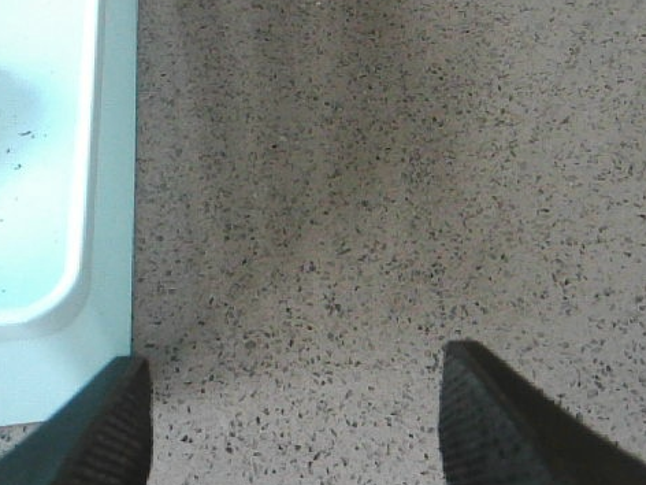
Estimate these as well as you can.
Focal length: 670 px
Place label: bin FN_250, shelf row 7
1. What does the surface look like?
Grey-brown with dark speckles
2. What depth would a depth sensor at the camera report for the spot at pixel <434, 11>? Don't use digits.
thirty-eight centimetres
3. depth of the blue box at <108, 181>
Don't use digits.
twenty-three centimetres
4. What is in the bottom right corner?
It is a dark gripper finger.
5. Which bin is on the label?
Bin FN_250
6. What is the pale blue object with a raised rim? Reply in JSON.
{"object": "tray"}
